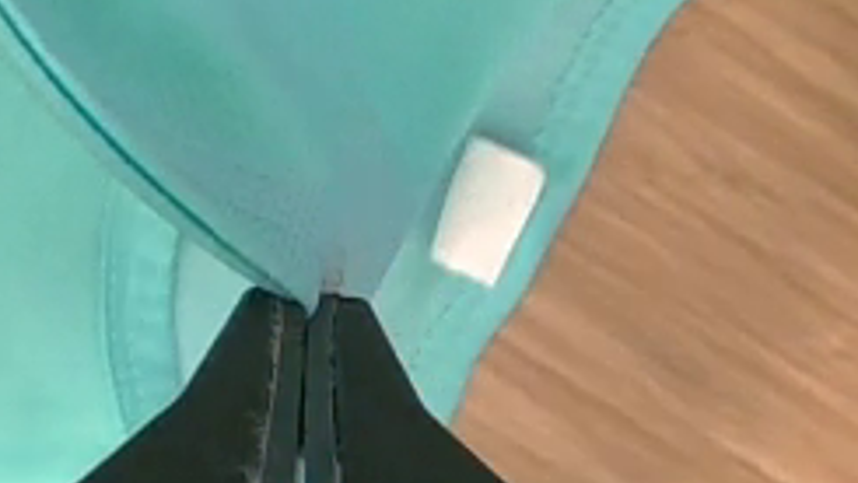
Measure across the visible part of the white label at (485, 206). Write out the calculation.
Physical span ~ 2.6 cm
Endpoints: (453, 276), (511, 153)
Span in the image = sqrt((511 - 453)**2 + (276 - 153)**2) = 136 px
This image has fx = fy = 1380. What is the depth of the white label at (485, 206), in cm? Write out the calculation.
Distance from the camera = focal length * physical span / span in the image = 1380 * 2.6 / 136 = 26.4 cm
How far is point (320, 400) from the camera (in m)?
0.111
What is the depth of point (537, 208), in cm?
26.8
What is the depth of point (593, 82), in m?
0.270
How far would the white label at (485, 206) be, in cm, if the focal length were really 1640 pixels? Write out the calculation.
Distance from the camera = focal length * physical span / span in the image = 1640 * 2.6 / 136 = 31.4 cm
